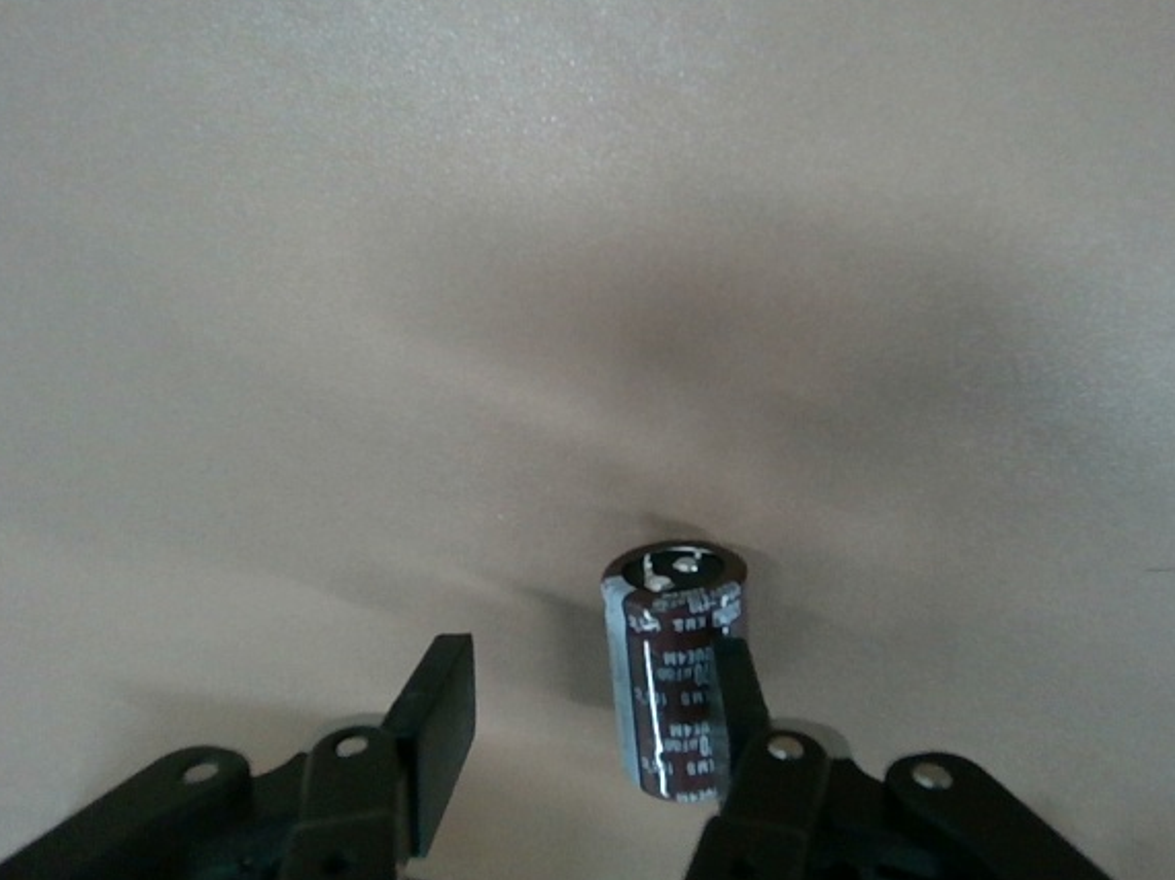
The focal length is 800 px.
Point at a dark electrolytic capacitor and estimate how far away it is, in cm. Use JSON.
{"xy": [669, 591], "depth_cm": 15.8}
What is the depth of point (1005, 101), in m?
0.15
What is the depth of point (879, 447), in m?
0.17
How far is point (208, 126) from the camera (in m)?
0.16
